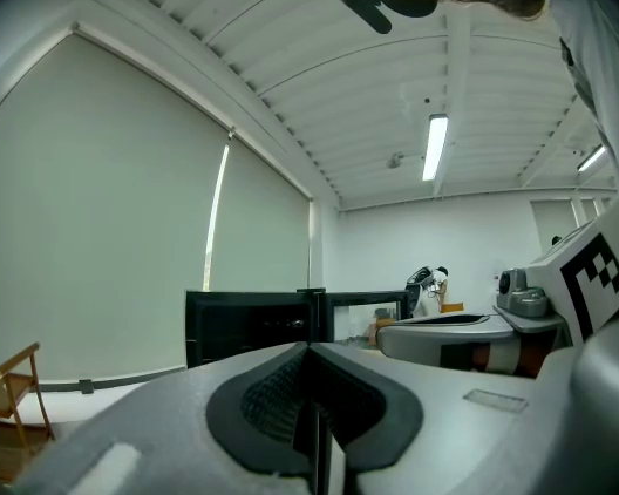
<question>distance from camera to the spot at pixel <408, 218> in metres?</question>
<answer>3.25 meters</answer>
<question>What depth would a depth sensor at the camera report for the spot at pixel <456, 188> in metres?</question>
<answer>2.76 meters</answer>
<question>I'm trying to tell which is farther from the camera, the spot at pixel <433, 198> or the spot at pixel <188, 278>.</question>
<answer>the spot at pixel <433, 198></answer>
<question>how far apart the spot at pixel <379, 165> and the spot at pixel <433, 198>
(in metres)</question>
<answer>1.50 meters</answer>
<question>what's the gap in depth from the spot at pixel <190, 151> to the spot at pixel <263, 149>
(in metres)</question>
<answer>0.70 meters</answer>
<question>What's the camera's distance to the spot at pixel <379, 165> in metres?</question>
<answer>2.58 meters</answer>
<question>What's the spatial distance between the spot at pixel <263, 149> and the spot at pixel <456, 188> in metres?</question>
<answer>3.42 meters</answer>
